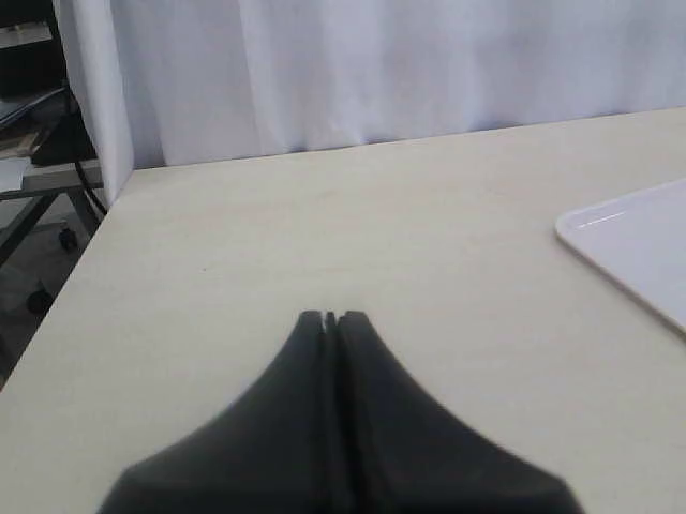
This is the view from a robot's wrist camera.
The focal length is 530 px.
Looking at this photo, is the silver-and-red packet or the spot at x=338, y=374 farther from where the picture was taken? No silver-and-red packet visible.
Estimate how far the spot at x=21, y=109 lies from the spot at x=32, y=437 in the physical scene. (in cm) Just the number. 69.2
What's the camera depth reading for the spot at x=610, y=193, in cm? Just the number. 51.5
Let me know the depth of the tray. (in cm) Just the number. 43.6
